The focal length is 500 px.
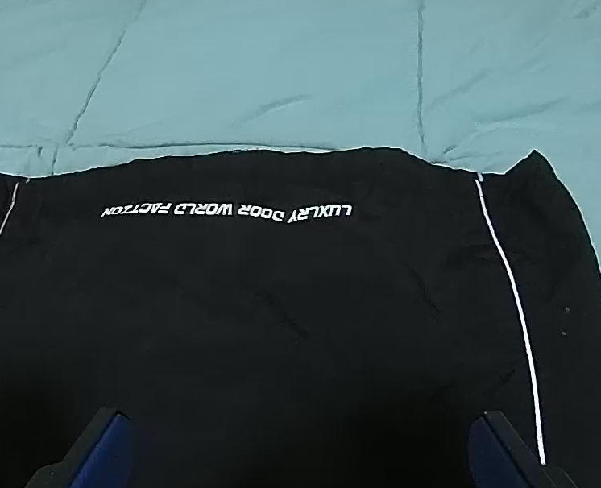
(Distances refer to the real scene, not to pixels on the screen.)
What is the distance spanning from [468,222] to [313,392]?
169mm

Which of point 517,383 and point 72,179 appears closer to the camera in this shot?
point 517,383

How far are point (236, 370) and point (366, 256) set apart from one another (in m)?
0.118

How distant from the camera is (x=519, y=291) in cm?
31.8

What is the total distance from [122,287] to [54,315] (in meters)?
0.054

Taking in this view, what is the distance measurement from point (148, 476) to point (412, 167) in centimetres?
29.2

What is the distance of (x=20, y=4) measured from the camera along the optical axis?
1.872 ft

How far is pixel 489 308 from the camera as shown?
311 millimetres

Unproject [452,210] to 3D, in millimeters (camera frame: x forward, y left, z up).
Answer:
(358, -112, 26)

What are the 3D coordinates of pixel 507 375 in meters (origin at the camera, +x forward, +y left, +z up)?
(0.284, -0.130, -0.081)

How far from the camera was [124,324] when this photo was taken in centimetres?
31.8

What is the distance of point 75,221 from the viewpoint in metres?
0.361

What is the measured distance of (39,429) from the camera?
0.272 meters

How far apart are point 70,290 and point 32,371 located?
6.6cm

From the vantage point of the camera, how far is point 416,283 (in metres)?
0.324

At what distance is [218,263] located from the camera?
1.131 ft

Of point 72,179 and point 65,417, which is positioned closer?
point 65,417

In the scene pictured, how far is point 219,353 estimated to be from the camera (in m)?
0.307

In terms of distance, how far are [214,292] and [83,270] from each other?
102mm

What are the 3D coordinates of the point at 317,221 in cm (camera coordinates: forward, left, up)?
(35.9, -1.2, 1.6)
